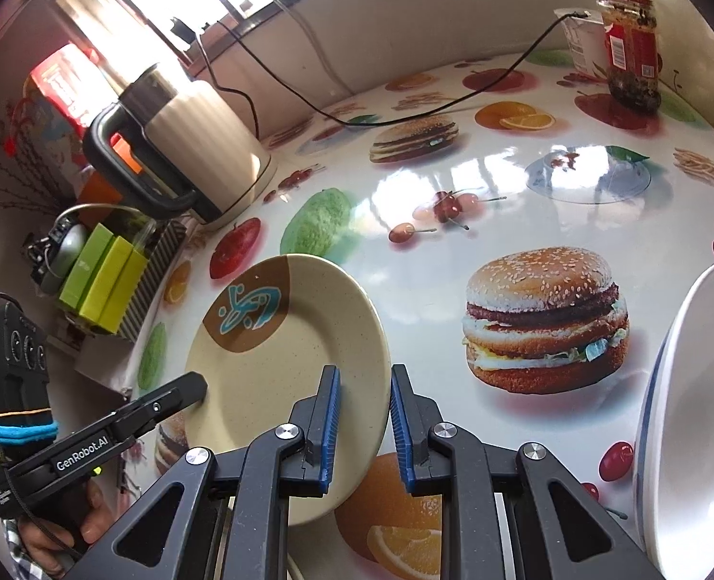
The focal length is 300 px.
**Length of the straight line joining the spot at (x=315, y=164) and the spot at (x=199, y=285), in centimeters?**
19.8 centimeters

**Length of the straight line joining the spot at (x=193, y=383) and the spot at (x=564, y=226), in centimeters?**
24.7 centimeters

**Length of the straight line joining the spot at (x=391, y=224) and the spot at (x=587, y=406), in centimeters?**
17.4 centimeters

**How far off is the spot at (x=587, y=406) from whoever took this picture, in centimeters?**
9.8 centimeters

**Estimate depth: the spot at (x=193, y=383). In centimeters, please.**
15.4 centimeters

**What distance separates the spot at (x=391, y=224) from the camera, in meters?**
0.214 meters

